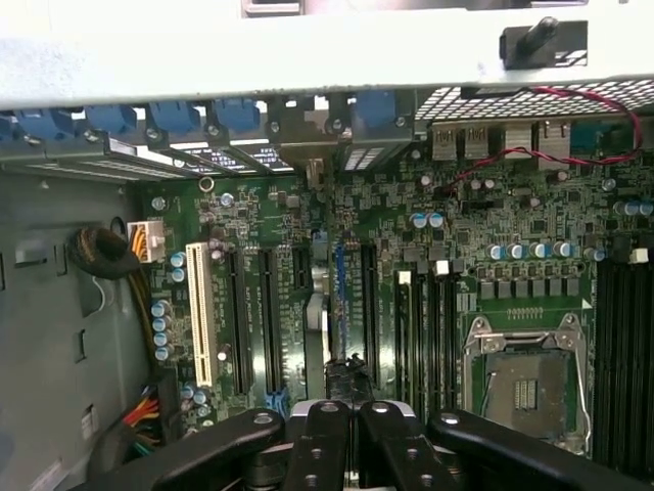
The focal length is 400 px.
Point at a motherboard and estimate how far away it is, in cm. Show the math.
Pixel: (457, 288)
Opposite edges: (150, 275), (597, 301)
Span in pixels = √((597 − 150)² + (301 − 275)²) = 448 px
Physical span ≈ 27.6 cm
Distance = focal length × physical span / span in pixels = 400 × 27.6 / 448 = 24.6 cm
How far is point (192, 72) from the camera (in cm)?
9.0
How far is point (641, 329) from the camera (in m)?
0.245
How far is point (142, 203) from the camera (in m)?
0.243
